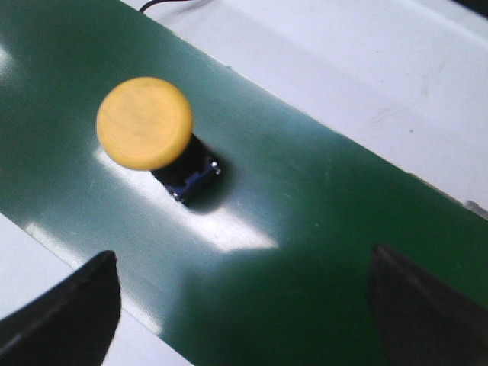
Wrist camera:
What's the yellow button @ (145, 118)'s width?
About 0.034 m.

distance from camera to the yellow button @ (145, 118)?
About 0.135 m.

